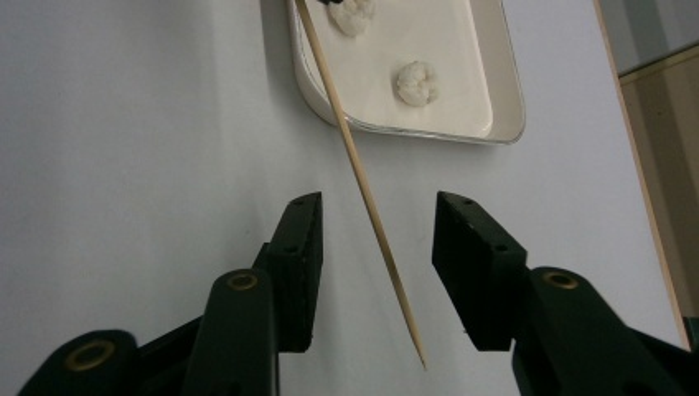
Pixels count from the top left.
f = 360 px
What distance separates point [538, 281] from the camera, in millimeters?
65
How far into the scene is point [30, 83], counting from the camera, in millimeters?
97
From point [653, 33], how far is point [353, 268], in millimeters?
1942
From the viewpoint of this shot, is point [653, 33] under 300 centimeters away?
Yes
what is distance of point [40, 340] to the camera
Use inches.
3.5
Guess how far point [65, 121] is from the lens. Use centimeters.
10.0
